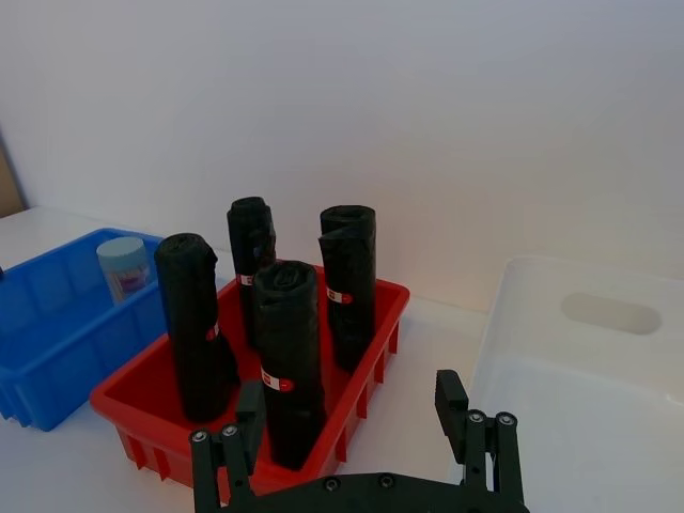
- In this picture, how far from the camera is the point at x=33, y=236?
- From where the picture was taken, the point at x=33, y=236 is about 68.6cm away.
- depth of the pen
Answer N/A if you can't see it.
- N/A
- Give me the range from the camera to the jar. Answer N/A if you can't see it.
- The jar is at a depth of 46.8cm.
